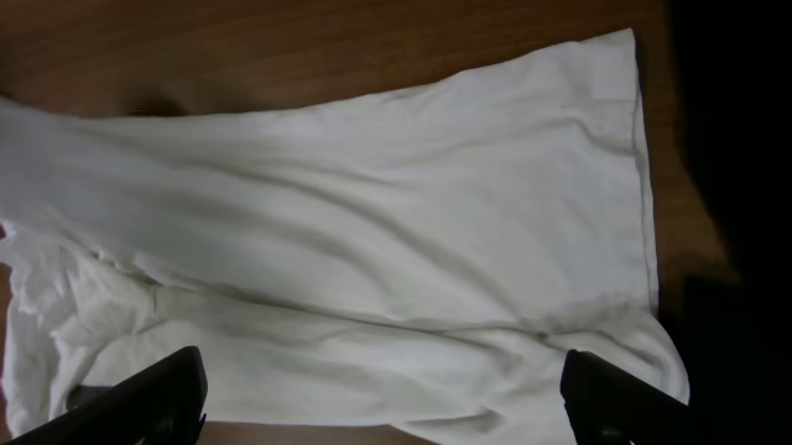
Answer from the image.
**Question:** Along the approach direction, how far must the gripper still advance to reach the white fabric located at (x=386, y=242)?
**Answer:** Around 228 millimeters to go.

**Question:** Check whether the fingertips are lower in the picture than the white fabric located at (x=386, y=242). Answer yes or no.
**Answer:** Yes.

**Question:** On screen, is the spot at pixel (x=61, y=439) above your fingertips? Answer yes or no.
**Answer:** No.

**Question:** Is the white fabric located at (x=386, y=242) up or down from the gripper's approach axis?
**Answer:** You'd move down.

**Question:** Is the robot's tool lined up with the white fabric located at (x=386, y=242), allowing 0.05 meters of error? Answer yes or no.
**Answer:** no

